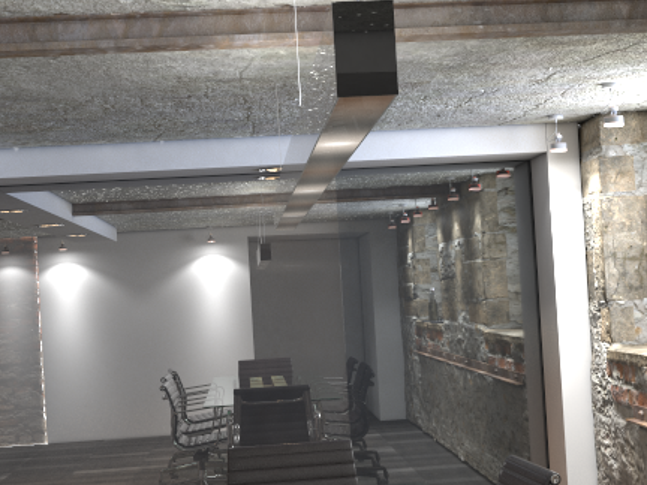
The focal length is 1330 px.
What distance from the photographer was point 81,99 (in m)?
4.86

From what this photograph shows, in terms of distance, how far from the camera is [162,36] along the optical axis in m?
3.48

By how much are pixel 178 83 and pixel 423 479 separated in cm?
285

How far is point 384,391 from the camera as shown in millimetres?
6642

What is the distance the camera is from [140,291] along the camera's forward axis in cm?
662

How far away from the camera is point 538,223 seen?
21.7 ft

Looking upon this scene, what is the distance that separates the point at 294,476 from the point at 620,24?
7.36 feet

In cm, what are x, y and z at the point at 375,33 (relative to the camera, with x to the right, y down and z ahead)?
(6, -24, 155)

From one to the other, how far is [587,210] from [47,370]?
2.75 m

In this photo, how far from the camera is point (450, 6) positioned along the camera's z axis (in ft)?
11.6

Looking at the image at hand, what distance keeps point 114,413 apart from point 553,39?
11.0 ft

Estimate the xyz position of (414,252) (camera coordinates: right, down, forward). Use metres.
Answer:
(0.46, 0.05, 6.68)

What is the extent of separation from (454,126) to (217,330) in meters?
1.55

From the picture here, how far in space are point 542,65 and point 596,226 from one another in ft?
5.37

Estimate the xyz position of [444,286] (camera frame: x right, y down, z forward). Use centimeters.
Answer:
(61, 22, 668)

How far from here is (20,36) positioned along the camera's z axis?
3.46m

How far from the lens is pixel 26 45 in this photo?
3.42m

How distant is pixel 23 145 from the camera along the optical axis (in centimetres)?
614
